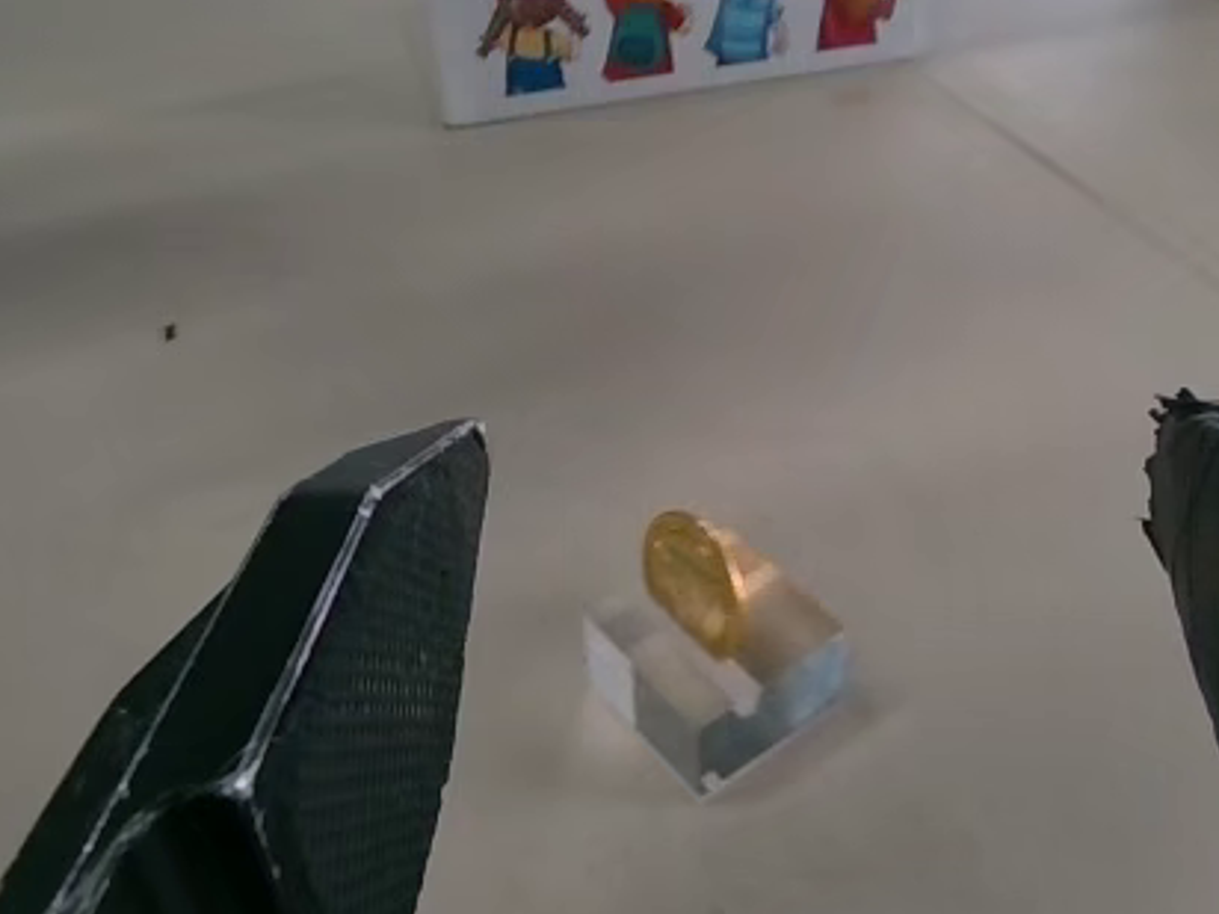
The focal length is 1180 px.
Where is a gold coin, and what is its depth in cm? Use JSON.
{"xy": [696, 581], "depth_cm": 16.6}
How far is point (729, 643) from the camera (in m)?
0.17
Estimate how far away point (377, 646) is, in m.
0.07
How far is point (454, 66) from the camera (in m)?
0.33
